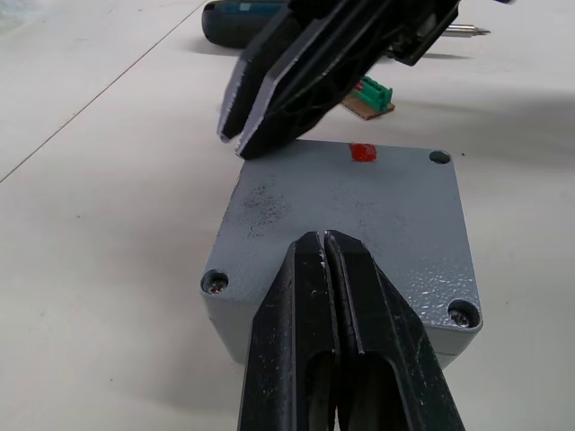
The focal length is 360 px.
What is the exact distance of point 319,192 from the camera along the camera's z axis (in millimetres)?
117

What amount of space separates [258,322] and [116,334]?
0.319 feet

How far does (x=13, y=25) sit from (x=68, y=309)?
1.072 feet

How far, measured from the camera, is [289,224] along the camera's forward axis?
0.11 metres

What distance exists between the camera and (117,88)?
0.852 ft

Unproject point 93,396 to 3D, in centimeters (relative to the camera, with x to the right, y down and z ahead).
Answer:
(-6.9, 6.4, 12.1)

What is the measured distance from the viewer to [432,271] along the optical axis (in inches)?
3.91

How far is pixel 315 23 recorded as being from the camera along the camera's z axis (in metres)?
0.11

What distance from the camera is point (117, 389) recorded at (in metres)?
0.12

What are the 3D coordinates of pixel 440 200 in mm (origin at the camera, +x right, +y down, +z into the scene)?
(49, -5, 114)

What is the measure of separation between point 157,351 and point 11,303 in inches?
2.79

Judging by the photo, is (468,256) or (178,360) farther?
(178,360)

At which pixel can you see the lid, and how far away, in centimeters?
(360,216), 11.1 centimeters

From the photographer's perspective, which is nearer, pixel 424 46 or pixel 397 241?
pixel 397 241

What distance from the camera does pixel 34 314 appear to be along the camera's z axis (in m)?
0.14

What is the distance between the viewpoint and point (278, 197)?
4.59 inches

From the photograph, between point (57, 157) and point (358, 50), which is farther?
point (57, 157)

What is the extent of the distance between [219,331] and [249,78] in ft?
0.30
